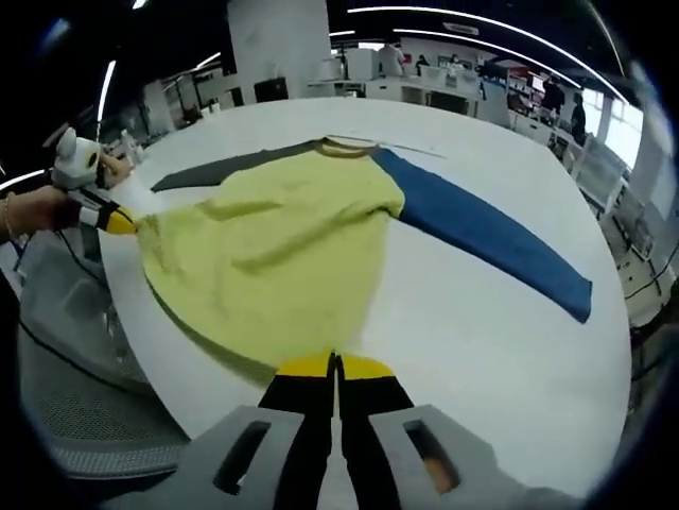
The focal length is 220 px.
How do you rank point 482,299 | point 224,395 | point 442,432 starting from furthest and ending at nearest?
point 482,299 > point 224,395 > point 442,432

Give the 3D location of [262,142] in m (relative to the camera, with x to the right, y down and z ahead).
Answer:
(-0.195, -0.298, 0.522)

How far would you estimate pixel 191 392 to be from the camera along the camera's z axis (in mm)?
140

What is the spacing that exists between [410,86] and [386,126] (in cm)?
190.6

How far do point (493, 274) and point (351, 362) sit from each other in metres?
0.195

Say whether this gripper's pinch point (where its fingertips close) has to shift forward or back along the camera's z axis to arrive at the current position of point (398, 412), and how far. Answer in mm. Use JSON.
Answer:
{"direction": "back", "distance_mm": 71}

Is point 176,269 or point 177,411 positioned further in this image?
point 176,269

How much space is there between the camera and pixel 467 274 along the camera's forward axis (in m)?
0.202

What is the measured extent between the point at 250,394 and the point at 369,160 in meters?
0.380

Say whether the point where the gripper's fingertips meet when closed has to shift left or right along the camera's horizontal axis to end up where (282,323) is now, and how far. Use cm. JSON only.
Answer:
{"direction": "left", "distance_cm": 5.7}

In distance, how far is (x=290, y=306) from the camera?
19.4cm

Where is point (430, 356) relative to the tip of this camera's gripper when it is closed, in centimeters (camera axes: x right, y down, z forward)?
(6.3, 2.5, 2.7)

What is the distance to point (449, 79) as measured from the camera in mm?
1479

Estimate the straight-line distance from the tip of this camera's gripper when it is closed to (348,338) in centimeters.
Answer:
4.6

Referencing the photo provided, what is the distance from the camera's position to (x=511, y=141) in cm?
51.4

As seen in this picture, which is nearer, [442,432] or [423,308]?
[442,432]

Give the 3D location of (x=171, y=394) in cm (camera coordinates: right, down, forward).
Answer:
(-15.3, 13.0, 13.6)

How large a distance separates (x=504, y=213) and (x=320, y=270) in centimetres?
28.3

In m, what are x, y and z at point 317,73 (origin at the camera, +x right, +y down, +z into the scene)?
(-0.215, -2.147, 2.017)

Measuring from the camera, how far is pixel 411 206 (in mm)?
273

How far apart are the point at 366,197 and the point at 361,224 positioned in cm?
5.7

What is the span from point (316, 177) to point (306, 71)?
291.0cm

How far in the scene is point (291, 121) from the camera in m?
0.653

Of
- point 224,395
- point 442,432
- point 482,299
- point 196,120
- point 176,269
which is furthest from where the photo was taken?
point 196,120

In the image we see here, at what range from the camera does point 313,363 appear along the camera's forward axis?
9.5 cm

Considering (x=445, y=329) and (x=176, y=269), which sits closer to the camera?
(x=445, y=329)

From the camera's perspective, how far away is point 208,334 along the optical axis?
7.03 inches
